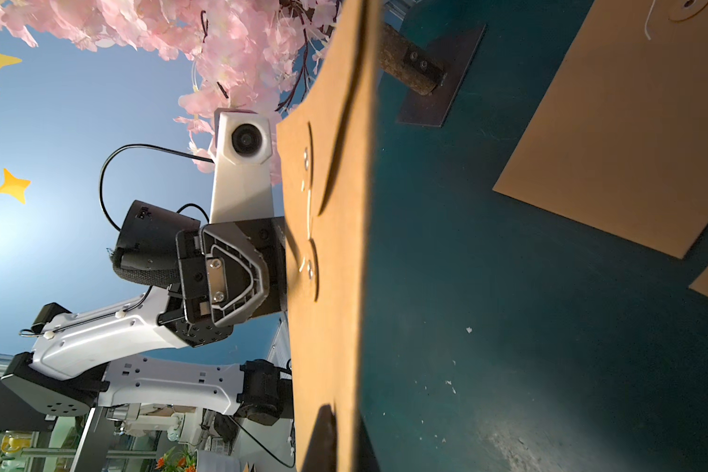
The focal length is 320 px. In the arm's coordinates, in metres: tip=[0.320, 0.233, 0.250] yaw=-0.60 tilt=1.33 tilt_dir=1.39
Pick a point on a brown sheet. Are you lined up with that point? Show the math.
Brown sheet: at (652, 124)
Spot straight below the gripper: (671, 464)
Error right in the picture ≈ 0.093 m, after correcting for the viewing angle (in raw pixels, the point is left of the landing spot)
Error up in the picture ≈ 0.206 m
Picture right, in the arm's axes = (cos(yaw), sin(yaw)) = (cos(-0.60), sin(-0.60)) = (0.825, -0.565)
Picture up, in the arm's axes = (-sin(yaw), cos(yaw)) = (0.565, 0.825)
Move = error right * picture right + error up * picture up = 0.093 * (0.825, -0.565) + 0.206 * (0.565, 0.825) = (0.193, 0.117) m
Goal = tip + move = (0.320, 0.233) + (0.193, 0.117) = (0.513, 0.350) m
Distance to move = sqrt(0.193^2 + 0.117^2) = 0.226 m
Lined up (within 0.02 m)? 0.226 >= 0.02, so no
